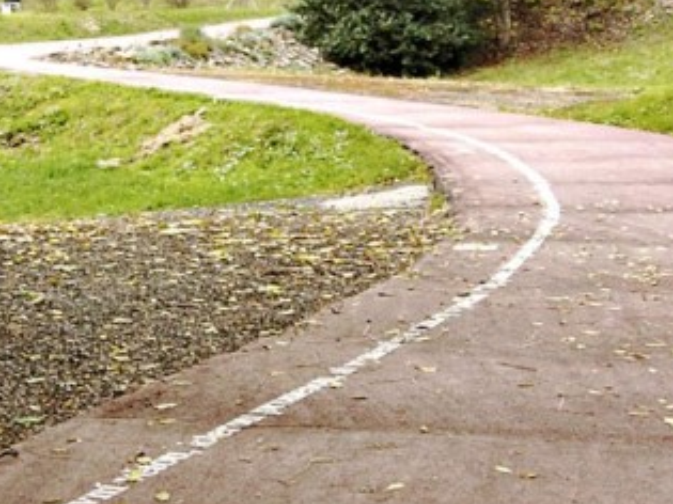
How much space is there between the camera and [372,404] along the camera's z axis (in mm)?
6244

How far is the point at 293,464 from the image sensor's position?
538 centimetres

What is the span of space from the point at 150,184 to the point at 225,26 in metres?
25.6

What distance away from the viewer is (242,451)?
5568mm

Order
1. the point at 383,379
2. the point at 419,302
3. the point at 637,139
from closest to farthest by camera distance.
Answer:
the point at 383,379
the point at 419,302
the point at 637,139

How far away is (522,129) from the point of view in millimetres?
20371

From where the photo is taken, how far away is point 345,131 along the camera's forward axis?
19725mm

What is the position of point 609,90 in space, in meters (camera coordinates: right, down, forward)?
(5.34, -3.15, 27.10)

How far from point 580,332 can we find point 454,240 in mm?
3427

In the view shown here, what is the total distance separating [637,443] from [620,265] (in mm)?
4418

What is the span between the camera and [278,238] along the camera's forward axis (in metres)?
11.3

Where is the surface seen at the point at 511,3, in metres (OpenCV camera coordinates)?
(5.21, -7.41, 41.27)

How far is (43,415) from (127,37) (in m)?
36.8

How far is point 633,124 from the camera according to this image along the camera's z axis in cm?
2105

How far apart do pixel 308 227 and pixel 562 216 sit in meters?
2.27

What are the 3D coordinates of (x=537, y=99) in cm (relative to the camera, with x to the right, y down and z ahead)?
(377, -287, 2602)

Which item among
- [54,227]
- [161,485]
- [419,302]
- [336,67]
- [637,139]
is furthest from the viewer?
[336,67]

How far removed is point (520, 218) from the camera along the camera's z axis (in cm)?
1215

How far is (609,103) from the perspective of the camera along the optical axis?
23429 millimetres

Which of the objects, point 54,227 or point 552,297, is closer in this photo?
point 552,297

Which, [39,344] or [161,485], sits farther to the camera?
[39,344]

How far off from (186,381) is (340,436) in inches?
48.7

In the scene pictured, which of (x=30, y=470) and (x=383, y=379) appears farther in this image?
(x=383, y=379)
